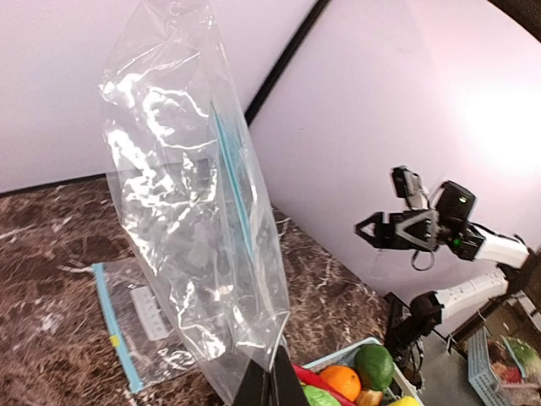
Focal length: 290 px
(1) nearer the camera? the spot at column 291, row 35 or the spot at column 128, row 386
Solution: The spot at column 128, row 386
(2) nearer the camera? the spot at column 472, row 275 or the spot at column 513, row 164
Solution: The spot at column 513, row 164
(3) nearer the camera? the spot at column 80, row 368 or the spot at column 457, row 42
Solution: The spot at column 80, row 368
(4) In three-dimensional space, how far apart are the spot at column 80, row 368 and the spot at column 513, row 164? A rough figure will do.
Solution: 1038 millimeters
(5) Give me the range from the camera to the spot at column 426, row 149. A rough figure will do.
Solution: 728 millimeters
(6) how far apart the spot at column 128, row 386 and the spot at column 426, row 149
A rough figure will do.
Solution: 861 millimeters
